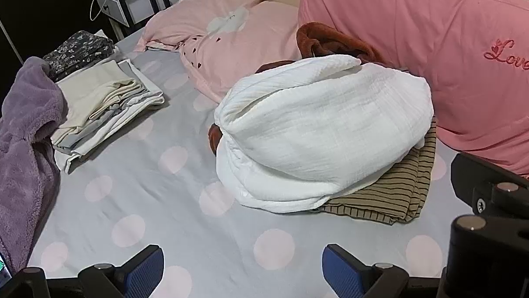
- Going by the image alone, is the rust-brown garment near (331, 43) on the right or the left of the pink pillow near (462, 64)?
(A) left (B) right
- (A) left
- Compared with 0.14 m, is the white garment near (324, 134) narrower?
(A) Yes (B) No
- (B) No
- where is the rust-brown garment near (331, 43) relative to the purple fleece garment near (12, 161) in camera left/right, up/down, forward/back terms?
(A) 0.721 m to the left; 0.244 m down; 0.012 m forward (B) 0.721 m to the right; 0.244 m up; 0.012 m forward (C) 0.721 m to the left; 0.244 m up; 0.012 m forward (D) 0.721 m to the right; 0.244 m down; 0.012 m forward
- (B) 0.721 m to the right; 0.244 m up; 0.012 m forward
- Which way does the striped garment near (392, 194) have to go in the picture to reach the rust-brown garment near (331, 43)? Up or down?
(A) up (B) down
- (A) up
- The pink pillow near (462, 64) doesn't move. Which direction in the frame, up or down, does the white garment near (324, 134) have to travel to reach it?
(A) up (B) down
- (A) up
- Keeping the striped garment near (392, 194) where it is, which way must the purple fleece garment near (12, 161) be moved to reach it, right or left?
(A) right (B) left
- (A) right
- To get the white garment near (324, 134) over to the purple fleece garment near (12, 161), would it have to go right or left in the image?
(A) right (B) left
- (B) left
